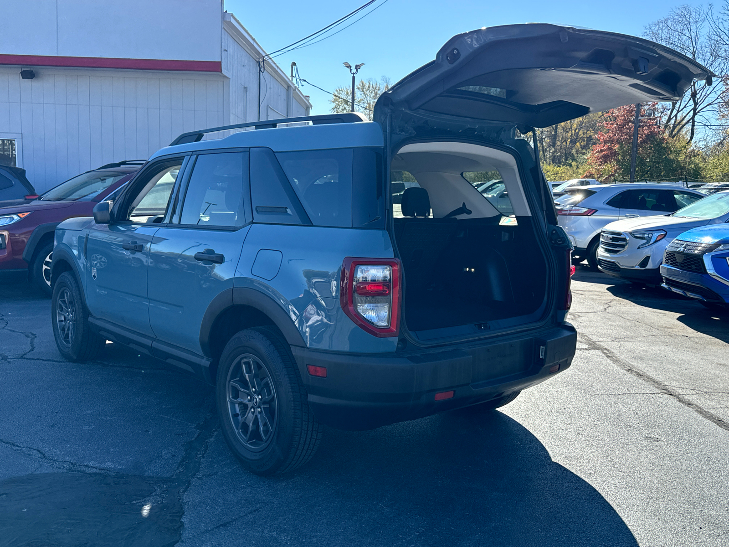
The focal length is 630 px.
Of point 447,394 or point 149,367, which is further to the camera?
point 149,367

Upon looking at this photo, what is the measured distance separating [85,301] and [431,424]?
9.91 ft

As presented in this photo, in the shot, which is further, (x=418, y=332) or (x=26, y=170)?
(x=26, y=170)

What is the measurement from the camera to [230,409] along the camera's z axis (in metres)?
3.73

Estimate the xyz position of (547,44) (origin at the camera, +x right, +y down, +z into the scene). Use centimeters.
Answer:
(84, -105, 292)

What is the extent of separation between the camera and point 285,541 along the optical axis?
288 cm

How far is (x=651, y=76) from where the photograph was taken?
330cm

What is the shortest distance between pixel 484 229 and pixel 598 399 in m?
1.71

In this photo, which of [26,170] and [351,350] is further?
[26,170]

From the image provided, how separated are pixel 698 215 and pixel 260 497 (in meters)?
8.61

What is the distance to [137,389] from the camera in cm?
493

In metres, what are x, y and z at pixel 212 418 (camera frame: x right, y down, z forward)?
(-1.05, 1.00, 4.37)

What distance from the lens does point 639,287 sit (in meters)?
10.9

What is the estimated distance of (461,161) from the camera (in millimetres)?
4312

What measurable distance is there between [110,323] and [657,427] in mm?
4102

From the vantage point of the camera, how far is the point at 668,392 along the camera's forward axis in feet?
17.0

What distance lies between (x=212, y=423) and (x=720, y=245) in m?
6.14

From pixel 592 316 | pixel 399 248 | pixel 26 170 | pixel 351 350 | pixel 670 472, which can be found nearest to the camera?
pixel 351 350

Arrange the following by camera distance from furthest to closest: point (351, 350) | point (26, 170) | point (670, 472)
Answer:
1. point (26, 170)
2. point (670, 472)
3. point (351, 350)

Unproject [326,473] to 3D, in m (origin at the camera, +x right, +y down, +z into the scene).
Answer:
(-0.22, 1.14, 3.60)

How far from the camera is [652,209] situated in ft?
39.2

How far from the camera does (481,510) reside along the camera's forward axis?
3209 mm

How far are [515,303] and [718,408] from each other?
1.96 m
